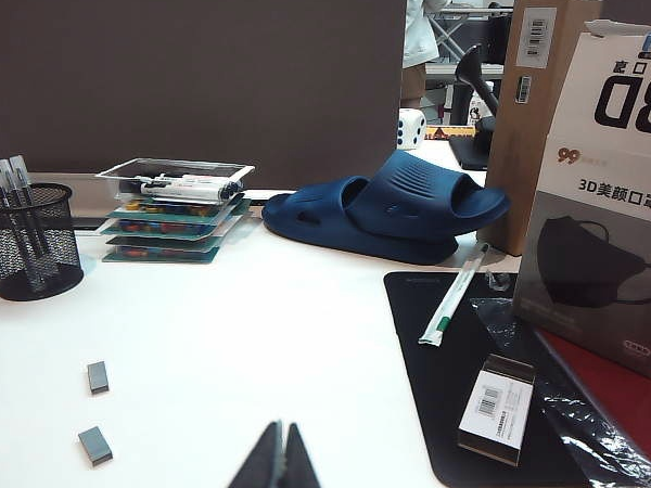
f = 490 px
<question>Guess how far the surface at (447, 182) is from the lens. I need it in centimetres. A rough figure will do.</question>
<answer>approximately 57 centimetres</answer>
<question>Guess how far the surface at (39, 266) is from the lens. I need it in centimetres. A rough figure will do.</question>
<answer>approximately 50 centimetres</answer>
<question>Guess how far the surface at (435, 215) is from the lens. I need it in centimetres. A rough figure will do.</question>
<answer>approximately 56 centimetres</answer>
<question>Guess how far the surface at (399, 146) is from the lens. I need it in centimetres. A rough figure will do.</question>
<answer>approximately 116 centimetres</answer>
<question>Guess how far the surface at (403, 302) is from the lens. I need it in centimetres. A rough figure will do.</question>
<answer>approximately 50 centimetres</answer>
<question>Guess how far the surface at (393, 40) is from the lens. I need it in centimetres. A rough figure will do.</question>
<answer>approximately 70 centimetres</answer>
